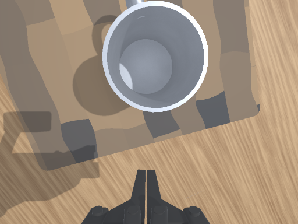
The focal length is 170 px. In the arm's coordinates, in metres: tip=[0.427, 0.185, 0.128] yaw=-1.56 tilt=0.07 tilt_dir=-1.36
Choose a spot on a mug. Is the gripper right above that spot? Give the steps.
Mug: at (155, 55)
Going straight down, the gripper lands at: (140, 123)
Gap right in the image ≈ 0.019 m
Gap up in the image ≈ 0.088 m
Image right, in the arm's axes = (cos(yaw), sin(yaw)) = (cos(-1.56), sin(-1.56)) = (0.011, -1.000)
Image up, in the arm's axes = (-sin(yaw), cos(yaw)) = (1.000, 0.011)
Move = gap right · image right + gap up · image up = 0.019 · (0.011, -1.000) + 0.088 · (1.000, 0.011) = (0.088, -0.018) m
Goal = tip + move = (0.427, 0.185) + (0.088, -0.018) = (0.515, 0.167) m
Distance to move = √(0.088² + (-0.018)²) = 0.090 m
Lined up (within 0.02 m)? 0.090 ≥ 0.02, so no
